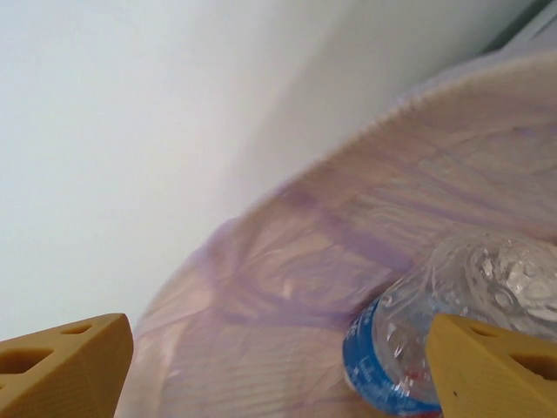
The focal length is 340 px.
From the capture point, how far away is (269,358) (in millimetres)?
201

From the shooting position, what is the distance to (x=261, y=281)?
145mm

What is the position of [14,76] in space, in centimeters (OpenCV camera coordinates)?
(-20.9, -10.4, 27.0)

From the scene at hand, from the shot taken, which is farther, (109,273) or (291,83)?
(109,273)

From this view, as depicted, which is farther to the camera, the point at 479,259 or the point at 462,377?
the point at 479,259

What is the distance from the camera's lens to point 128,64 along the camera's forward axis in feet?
0.961

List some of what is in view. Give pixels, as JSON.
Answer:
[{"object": "clear blue-labelled bottle", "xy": [402, 337]}]

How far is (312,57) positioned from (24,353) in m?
0.342

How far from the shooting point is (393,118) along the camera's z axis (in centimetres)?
8.5

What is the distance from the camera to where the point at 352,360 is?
19.9cm

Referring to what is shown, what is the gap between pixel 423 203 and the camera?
117 millimetres

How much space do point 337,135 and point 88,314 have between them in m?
0.499

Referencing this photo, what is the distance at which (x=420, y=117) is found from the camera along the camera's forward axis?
83 millimetres

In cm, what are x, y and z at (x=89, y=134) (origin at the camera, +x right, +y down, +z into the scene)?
(-18.1, -7.0, 32.9)

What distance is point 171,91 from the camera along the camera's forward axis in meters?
0.325

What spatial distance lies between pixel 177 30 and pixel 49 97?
12.5 cm

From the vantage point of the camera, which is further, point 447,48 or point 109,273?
point 109,273

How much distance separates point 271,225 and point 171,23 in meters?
0.241
